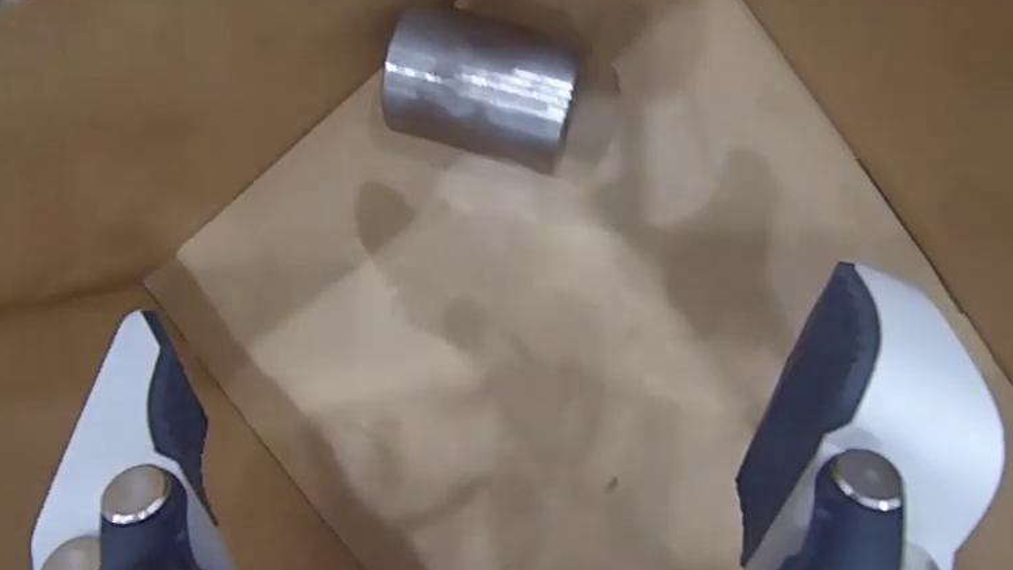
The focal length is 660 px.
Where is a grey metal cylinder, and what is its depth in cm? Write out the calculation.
Position in the image: (465, 79)
Edge pixels: (386, 58), (572, 109)
Size in pixels = sqrt((572 - 386)**2 + (109 - 58)**2) = 193 px
Actual size ~ 5.5 cm
Distance from the camera = focal length * actual size / size in pixels = 660 * 5.5 / 193 = 18.8 cm
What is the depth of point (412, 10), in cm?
18.6
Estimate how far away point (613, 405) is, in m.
0.218
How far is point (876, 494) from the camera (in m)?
0.071
